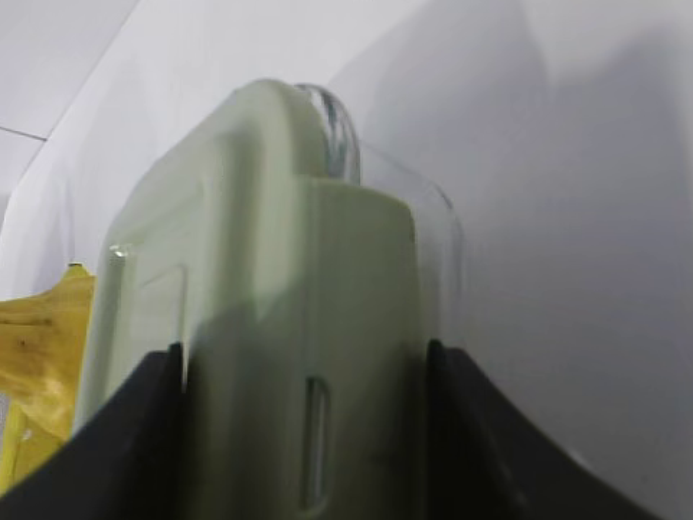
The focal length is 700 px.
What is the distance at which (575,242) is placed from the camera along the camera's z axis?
14.2 centimetres

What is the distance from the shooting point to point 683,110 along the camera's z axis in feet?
0.42

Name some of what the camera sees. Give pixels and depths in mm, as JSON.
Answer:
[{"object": "lunch box", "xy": [275, 252], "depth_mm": 108}]

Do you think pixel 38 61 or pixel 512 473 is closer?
pixel 512 473

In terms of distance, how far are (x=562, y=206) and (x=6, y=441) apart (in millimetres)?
344

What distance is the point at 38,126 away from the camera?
748 mm

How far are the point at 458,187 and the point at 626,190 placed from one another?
4.6 centimetres

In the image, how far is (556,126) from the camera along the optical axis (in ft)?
0.50

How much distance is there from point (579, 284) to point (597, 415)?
0.03 meters

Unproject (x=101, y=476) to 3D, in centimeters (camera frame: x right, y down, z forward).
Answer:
(-2.7, 2.4, 7.7)

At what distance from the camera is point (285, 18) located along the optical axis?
0.28 meters

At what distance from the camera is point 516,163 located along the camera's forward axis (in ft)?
0.52

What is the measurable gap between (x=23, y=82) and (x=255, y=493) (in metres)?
0.67

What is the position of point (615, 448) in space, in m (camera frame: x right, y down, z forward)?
(0.046, 0.032, 0.126)

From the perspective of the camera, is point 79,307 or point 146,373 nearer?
point 146,373

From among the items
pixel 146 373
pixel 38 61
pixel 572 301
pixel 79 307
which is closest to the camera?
pixel 146 373

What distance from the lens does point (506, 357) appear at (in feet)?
0.49

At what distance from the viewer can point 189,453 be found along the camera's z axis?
0.10m
